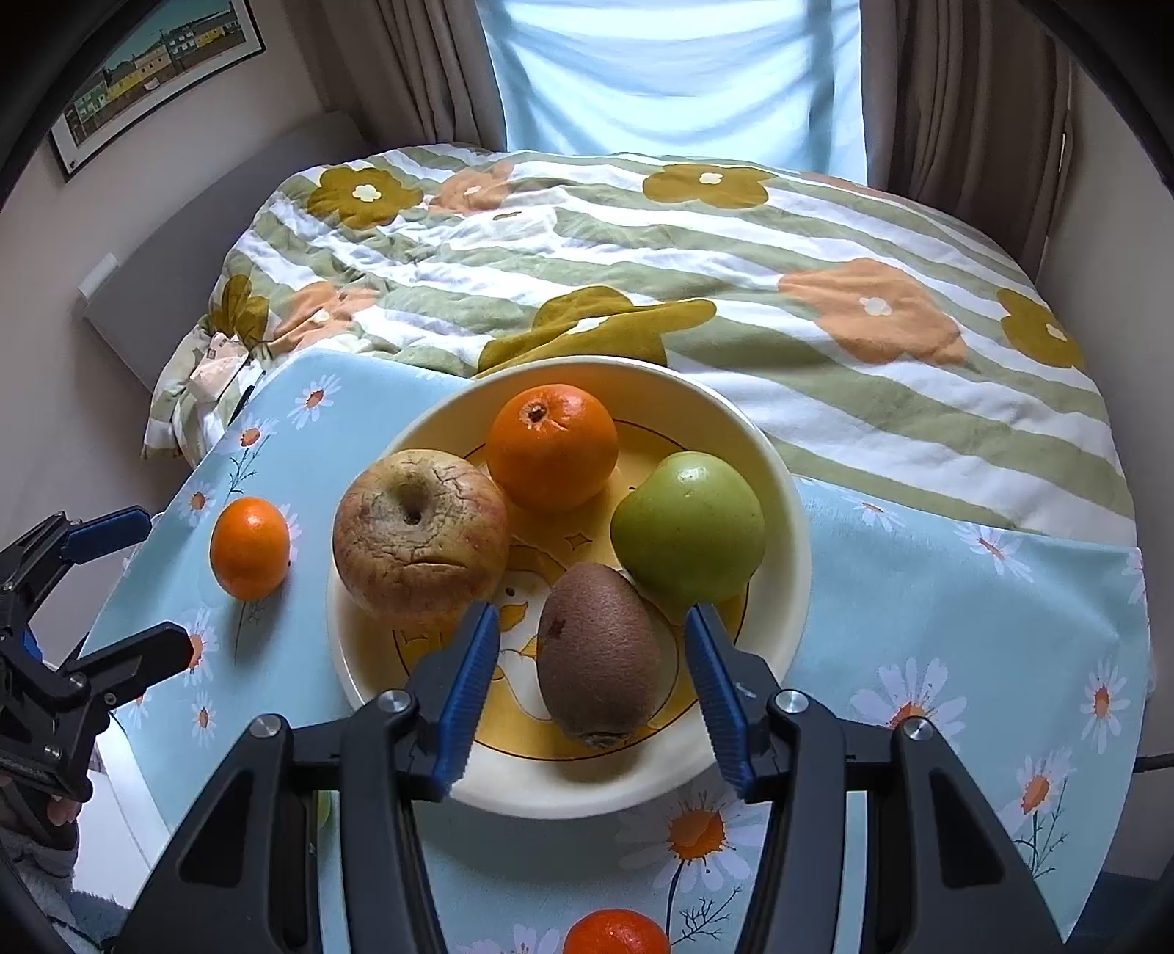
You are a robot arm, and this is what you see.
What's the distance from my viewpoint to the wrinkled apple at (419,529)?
149 millimeters.
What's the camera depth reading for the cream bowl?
167 millimeters.
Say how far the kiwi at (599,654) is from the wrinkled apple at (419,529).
74 millimeters.
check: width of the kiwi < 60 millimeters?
Yes.
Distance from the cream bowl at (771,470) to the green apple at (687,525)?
50 millimeters.
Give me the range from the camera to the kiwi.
130 millimeters.
